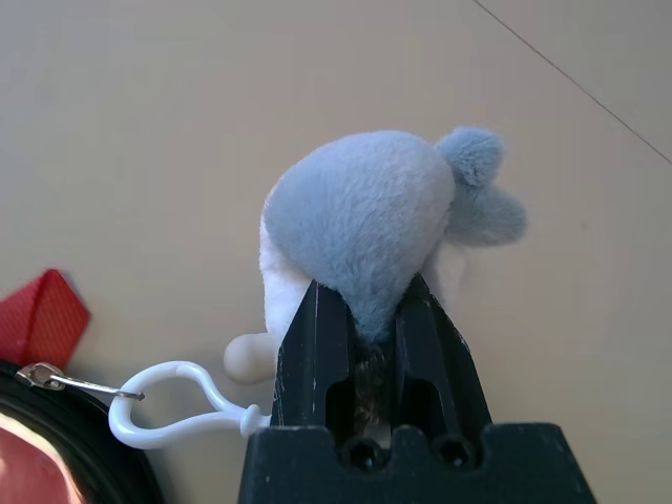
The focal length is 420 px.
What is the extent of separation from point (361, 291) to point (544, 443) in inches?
2.17

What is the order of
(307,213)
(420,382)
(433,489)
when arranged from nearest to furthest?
1. (433,489)
2. (420,382)
3. (307,213)

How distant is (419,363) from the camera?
0.276 feet

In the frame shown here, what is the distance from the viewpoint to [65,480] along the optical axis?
105mm

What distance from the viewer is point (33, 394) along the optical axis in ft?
0.364

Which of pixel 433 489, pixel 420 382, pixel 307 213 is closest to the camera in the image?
pixel 433 489

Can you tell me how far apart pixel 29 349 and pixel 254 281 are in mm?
66

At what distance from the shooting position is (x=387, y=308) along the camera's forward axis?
105 millimetres

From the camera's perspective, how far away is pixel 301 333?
0.097 m

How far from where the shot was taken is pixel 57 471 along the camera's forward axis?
0.106 metres

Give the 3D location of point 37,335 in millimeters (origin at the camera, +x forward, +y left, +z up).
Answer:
(117, 84, -24)

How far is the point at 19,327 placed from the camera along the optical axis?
116mm

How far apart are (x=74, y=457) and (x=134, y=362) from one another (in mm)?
27

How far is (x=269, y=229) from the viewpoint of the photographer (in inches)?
4.57

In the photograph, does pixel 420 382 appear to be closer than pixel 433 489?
No

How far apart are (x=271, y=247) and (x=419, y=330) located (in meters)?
0.048

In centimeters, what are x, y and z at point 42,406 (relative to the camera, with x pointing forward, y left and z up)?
(11.0, 7.8, -4.2)

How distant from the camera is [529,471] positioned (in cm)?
5.6

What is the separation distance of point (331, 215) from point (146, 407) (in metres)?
0.078

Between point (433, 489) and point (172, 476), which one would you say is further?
point (172, 476)

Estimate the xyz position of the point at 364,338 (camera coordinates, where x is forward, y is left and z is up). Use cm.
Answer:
(10.5, -0.9, -2.2)

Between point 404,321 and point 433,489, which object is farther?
point 404,321

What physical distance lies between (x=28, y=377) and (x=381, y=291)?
0.098 meters
